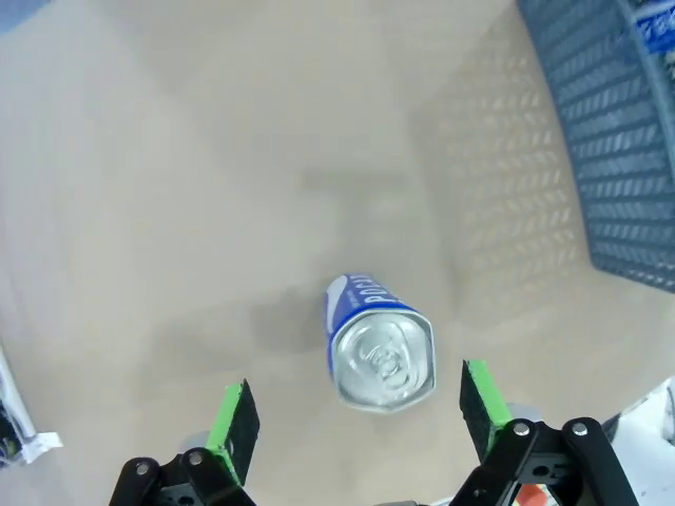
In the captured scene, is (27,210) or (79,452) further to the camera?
(79,452)

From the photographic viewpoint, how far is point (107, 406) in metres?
0.287

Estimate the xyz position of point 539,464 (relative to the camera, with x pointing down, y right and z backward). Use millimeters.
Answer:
(54, 54, -88)

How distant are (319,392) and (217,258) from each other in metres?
0.134

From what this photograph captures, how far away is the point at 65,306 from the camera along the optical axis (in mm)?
272

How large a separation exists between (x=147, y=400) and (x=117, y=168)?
198 millimetres

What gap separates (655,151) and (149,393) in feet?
1.451

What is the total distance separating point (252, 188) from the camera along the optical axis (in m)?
0.275

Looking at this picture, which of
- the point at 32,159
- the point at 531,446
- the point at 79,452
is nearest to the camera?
the point at 531,446

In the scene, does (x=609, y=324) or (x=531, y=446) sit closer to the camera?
(x=531, y=446)

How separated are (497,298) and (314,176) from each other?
180 millimetres

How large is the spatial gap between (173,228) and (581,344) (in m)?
0.381

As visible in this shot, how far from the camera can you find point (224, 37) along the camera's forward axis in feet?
0.838

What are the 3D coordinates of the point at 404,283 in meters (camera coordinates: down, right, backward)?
(0.008, 0.046, -0.295)

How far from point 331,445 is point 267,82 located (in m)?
0.304

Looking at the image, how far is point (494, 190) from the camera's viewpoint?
0.292 metres

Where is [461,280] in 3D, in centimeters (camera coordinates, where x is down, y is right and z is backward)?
(0.6, 9.4, -29.9)

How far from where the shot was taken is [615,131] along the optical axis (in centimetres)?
23.0

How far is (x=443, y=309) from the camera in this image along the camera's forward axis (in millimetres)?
301

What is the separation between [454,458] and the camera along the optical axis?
0.322 metres

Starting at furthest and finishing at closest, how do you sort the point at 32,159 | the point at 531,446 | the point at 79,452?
the point at 79,452 > the point at 32,159 > the point at 531,446

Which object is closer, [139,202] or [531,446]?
[531,446]

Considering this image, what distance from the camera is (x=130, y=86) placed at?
0.253 m
